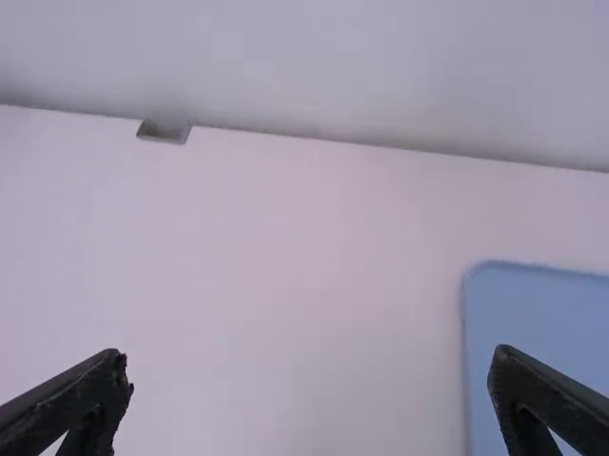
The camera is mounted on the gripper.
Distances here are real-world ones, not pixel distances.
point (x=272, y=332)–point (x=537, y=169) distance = 36.0 cm
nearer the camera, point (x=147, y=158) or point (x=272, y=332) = point (x=272, y=332)
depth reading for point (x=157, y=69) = 43.5 cm
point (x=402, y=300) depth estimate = 36.0 cm
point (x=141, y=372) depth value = 32.6 cm
